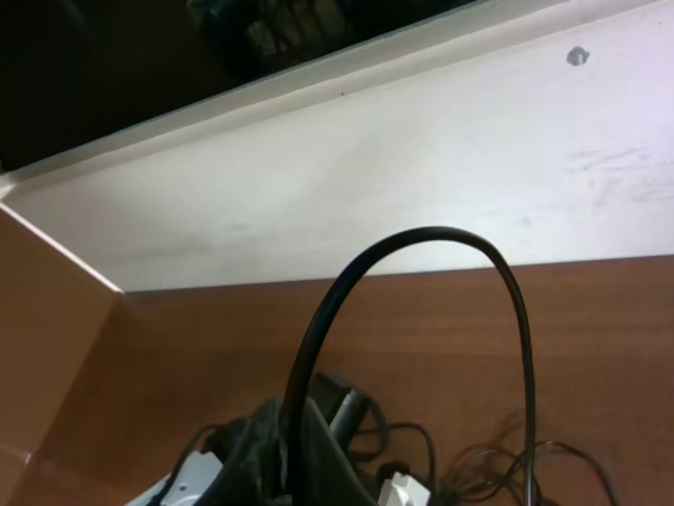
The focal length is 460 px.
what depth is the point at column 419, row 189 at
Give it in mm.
Approx. 644 millimetres.
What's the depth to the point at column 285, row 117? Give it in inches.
Approx. 22.9 inches.
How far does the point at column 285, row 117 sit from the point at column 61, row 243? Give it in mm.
Approx. 716 millimetres.
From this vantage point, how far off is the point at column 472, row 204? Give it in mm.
Approx. 648 millimetres.
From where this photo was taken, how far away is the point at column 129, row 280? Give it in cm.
Approx. 106.8 centimetres.
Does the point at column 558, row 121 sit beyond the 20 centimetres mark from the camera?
Yes.
